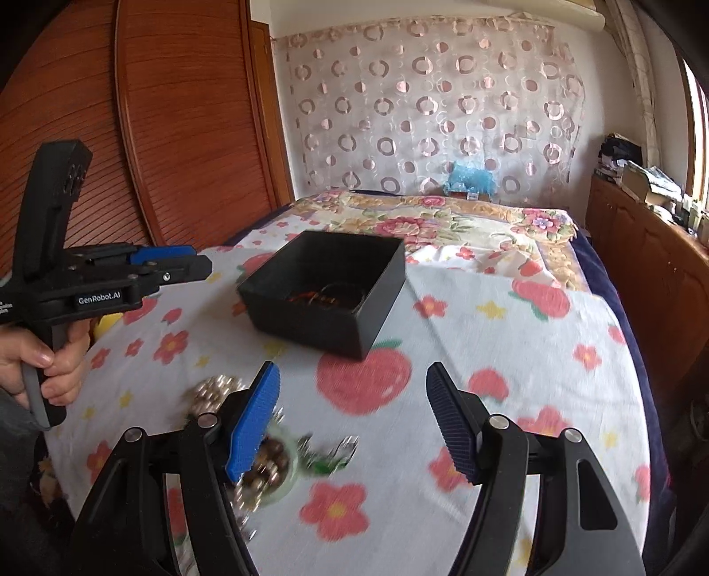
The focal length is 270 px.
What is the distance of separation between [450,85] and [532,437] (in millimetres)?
2091

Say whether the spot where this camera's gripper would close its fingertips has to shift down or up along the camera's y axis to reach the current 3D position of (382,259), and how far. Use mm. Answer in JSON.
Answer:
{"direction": "up", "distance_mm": 79}

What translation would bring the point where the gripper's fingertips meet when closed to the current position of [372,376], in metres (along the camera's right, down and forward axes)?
(0.014, 0.027, 0.088)

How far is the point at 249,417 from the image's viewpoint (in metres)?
0.08

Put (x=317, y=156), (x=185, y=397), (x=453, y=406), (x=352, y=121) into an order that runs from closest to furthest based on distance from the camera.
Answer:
(x=453, y=406) → (x=185, y=397) → (x=352, y=121) → (x=317, y=156)

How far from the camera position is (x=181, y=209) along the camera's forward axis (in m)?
0.86

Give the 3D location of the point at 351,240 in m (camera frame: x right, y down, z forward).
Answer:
(-0.002, -0.066, 0.304)

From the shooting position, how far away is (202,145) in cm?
86.1

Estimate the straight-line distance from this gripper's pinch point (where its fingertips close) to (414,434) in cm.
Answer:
8.3

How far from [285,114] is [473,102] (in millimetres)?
1508

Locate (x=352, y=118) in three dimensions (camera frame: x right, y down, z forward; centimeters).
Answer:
(-0.5, -137.5, 176.3)

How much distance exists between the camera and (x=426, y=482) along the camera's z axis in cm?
14.2

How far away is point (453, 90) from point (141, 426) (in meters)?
2.17

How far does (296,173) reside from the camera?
87.06 inches

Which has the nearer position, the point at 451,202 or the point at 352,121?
the point at 451,202

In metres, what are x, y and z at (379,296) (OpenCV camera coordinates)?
(0.023, -0.002, 0.235)

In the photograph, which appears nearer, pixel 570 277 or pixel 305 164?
pixel 570 277

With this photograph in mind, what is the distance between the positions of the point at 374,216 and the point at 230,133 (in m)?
0.79

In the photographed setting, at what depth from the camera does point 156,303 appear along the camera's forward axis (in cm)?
35.1

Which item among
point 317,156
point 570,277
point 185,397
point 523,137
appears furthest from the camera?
point 317,156

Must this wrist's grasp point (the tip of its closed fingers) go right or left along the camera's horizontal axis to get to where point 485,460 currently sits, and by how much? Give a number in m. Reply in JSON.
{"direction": "right", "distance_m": 0.036}

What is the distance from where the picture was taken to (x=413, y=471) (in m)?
0.15

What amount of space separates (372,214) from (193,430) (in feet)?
4.21

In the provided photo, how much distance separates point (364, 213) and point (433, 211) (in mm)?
326

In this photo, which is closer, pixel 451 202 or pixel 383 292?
pixel 383 292

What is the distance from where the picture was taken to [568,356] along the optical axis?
7.56 inches

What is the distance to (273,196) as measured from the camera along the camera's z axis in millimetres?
1358
